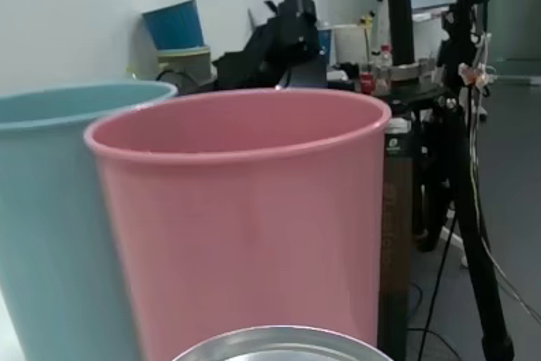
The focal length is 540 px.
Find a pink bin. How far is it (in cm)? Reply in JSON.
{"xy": [202, 218], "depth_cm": 23.7}
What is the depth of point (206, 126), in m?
0.366
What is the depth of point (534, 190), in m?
3.184
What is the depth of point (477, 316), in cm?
198.3
